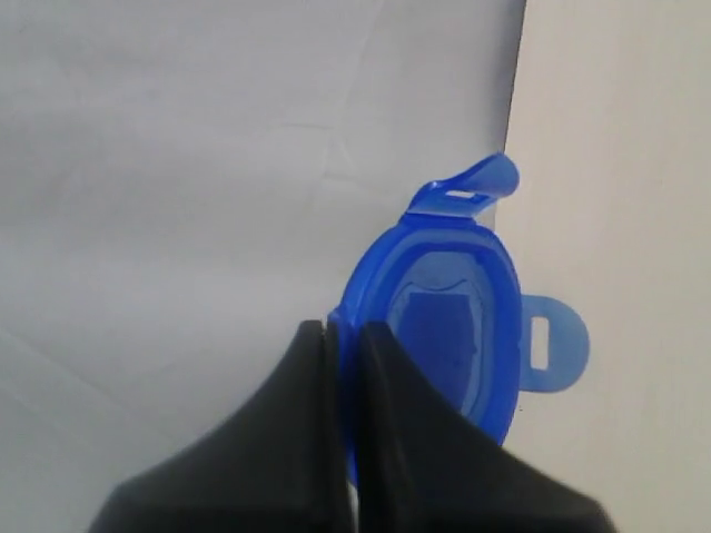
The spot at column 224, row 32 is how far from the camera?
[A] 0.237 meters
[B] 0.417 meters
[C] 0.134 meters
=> B
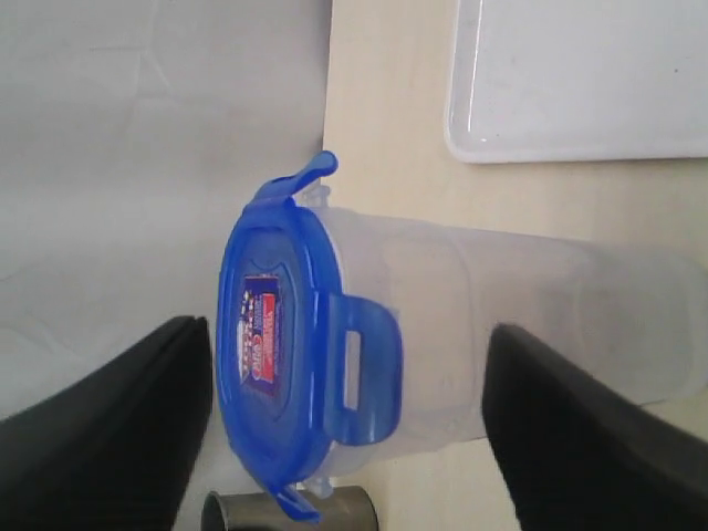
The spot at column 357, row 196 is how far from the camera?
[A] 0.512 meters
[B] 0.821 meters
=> A
